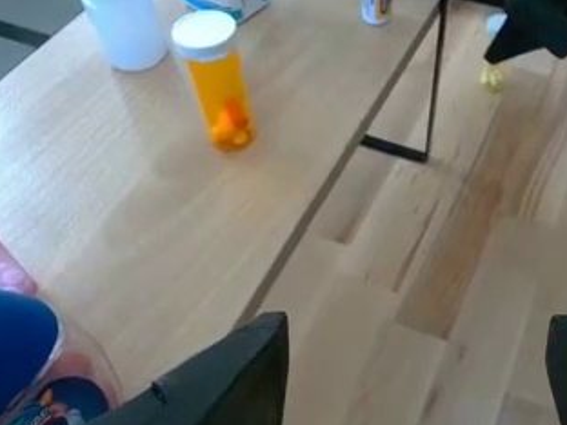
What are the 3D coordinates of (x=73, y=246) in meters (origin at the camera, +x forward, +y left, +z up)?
(0.272, 0.090, -0.015)

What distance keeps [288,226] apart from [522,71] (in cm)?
36.9

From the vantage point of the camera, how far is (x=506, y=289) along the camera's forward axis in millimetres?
389

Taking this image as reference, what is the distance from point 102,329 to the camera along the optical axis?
24.3 centimetres

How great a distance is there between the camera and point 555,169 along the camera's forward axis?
0.45 m

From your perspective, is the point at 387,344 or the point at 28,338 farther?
the point at 387,344

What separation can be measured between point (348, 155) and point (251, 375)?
220mm

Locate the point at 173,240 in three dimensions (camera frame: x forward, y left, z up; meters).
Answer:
(0.267, 0.047, -0.013)

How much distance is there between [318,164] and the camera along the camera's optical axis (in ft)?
0.93

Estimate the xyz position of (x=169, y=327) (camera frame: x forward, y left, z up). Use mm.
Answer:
(240, 44, -46)

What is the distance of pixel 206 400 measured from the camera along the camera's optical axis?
0.236 feet

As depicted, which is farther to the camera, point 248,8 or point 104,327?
point 248,8

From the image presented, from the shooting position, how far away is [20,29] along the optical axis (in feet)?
7.36

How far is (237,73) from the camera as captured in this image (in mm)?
270

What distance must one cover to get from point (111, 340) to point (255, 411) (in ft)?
0.56

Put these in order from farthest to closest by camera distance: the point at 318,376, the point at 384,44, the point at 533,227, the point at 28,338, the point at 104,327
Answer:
the point at 533,227 → the point at 318,376 → the point at 384,44 → the point at 104,327 → the point at 28,338

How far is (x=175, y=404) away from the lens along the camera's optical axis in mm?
71

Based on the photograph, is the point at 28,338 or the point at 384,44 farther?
the point at 384,44

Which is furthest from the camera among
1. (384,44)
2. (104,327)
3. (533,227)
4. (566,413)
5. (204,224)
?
(533,227)

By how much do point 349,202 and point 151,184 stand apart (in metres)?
0.20

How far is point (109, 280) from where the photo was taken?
0.847 feet

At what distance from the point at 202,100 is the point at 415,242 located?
209 millimetres

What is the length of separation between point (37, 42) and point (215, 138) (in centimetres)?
210.9
